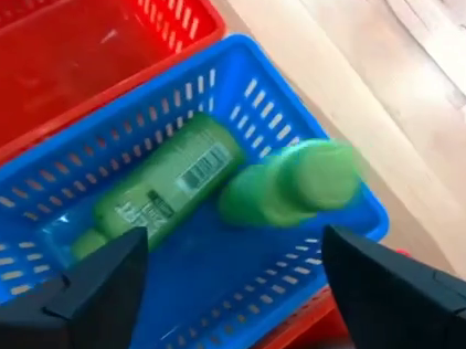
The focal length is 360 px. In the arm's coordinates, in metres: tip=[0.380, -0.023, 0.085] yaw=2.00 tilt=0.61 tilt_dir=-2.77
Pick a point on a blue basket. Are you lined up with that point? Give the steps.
Blue basket: pixel (234, 276)
Going straight down, the gripper lands at: (222, 261)
Error right in the picture ≈ 0.007 m
Error up in the picture ≈ -0.008 m
Picture right, in the arm's axes = (cos(yaw), sin(yaw)) = (cos(2.00), sin(2.00)) = (-0.416, 0.909)
Picture up, in the arm's axes = (-sin(yaw), cos(yaw)) = (-0.909, -0.416)
Move = error right × picture right + error up × picture up = 0.007 × (-0.416, 0.909) + (-0.008) × (-0.909, -0.416) = (0.004, 0.010) m
Target = tip + move = (0.380, -0.023) + (0.004, 0.010) = (0.384, -0.013) m
Distance to move = √(0.004² + 0.010²) = 0.011 m
Lined up (within 0.02 m)? 0.011 < 0.02, so yes
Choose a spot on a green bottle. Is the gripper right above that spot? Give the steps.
Green bottle: pixel (158, 196)
Going straight down, the gripper lands at: (222, 261)
Error right in the picture ≈ -0.033 m
Error up in the picture ≈ 0.029 m
Picture right, in the arm's axes = (cos(yaw), sin(yaw)) = (cos(2.00), sin(2.00)) = (-0.416, 0.909)
Picture up, in the arm's axes = (-sin(yaw), cos(yaw)) = (-0.909, -0.416)
Move = error right × picture right + error up × picture up = -0.033 × (-0.416, 0.909) + 0.029 × (-0.909, -0.416) = (-0.013, -0.042) m
Target = tip + move = (0.380, -0.023) + (-0.013, -0.042) = (0.367, -0.065) m
Distance to move = √((-0.013)² + (-0.042)²) = 0.044 m
Lined up (within 0.02 m)? 0.044 ≥ 0.02, so no
